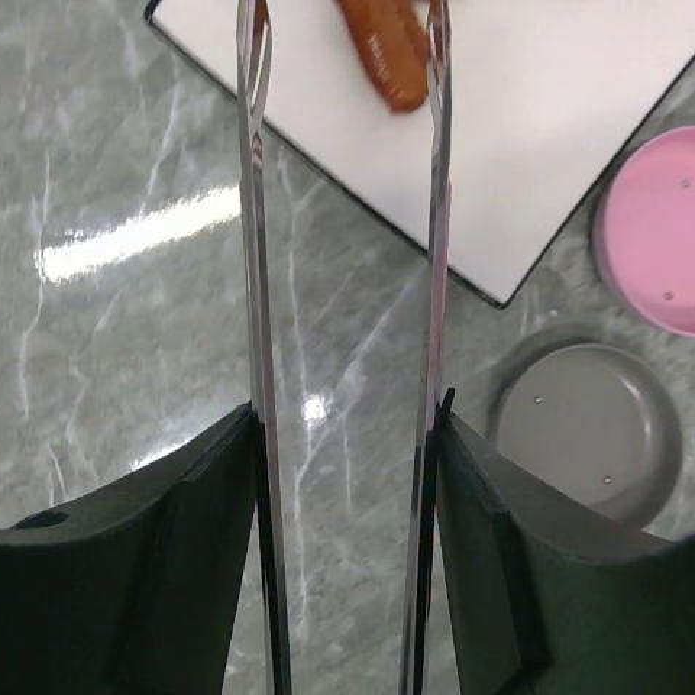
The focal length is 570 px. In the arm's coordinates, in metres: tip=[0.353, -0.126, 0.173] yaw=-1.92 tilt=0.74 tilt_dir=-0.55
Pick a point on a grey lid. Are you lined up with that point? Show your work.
Grey lid: at (590, 420)
Spot straight below the gripper: (308, 336)
Offset right in the image ~ 0.165 m
Offset up in the image ~ -0.051 m
Image right, in the arm's axes = (cos(yaw), sin(yaw)) = (cos(-1.92), sin(-1.92)) = (-0.342, -0.940)
Image up, in the arm's axes = (-sin(yaw), cos(yaw)) = (0.940, -0.342)
Move = offset right * image right + offset up * image up = 0.165 * (-0.342, -0.940) + (-0.051) * (0.940, -0.342) = (-0.104, -0.138) m
Target = tip + move = (0.353, -0.126) + (-0.104, -0.138) = (0.249, -0.264) m
Length of the move = sqrt((-0.104)**2 + (-0.138)**2) = 0.173 m
Lined up (within 0.02 m)? 0.173 >= 0.02, so no
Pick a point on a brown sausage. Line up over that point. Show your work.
Brown sausage: at (387, 49)
Spot straight below the gripper: (308, 336)
Offset right in the image ~ 0.035 m
Offset up in the image ~ 0.137 m
Image right, in the arm's axes = (cos(yaw), sin(yaw)) = (cos(-1.92), sin(-1.92)) = (-0.342, -0.940)
Image up, in the arm's axes = (-sin(yaw), cos(yaw)) = (0.940, -0.342)
Move = offset right * image right + offset up * image up = 0.035 * (-0.342, -0.940) + 0.137 * (0.940, -0.342) = (0.117, -0.080) m
Target = tip + move = (0.353, -0.126) + (0.117, -0.080) = (0.470, -0.206) m
Length of the move = sqrt(0.117**2 + (-0.080)**2) = 0.142 m
Lined up already (within 0.02 m)? 0.142 >= 0.02, so no
